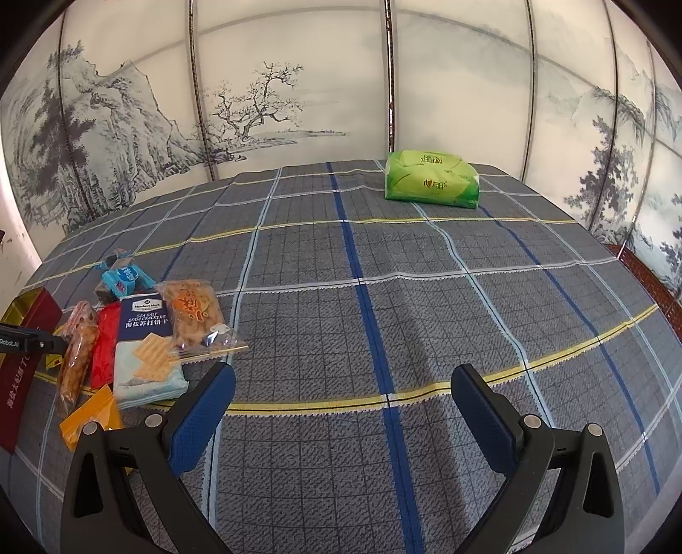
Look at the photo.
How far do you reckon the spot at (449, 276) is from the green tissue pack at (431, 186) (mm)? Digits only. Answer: 161
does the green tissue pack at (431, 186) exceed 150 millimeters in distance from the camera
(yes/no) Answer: Yes.
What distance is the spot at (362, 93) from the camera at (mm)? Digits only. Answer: 516
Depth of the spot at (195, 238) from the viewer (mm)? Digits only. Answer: 302
